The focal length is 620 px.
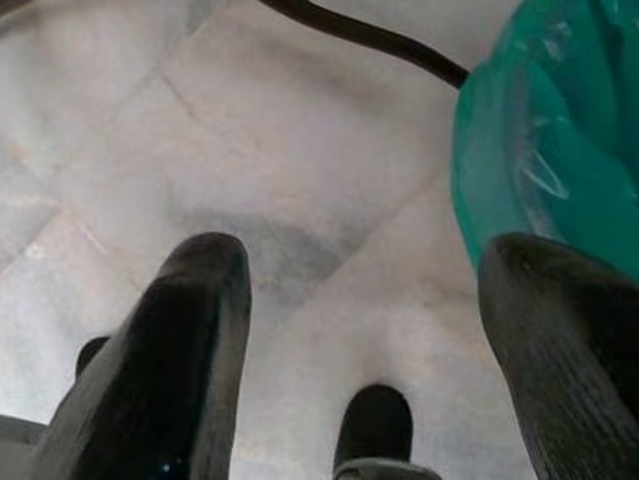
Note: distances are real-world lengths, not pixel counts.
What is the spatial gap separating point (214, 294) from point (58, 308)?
66.7 centimetres

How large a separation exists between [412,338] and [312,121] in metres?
0.259

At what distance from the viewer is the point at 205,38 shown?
28.03 inches

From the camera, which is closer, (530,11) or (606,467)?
(606,467)

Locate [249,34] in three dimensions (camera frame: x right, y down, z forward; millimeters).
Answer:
(-84, -243, 708)

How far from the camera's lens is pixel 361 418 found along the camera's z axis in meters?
0.611

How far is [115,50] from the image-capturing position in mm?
721

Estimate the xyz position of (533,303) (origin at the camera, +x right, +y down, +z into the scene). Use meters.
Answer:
(0.028, 0.008, 0.083)

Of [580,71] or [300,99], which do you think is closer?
[580,71]

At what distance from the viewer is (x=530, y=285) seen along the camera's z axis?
0.083 m

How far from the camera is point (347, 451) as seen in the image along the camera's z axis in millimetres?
593

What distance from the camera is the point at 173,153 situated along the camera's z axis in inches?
27.25

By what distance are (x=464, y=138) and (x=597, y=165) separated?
0.100 m

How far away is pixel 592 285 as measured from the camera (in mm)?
75

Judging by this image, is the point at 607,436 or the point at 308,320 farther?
the point at 308,320

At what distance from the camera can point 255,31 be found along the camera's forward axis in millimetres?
707

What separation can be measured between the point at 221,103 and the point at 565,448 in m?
0.663
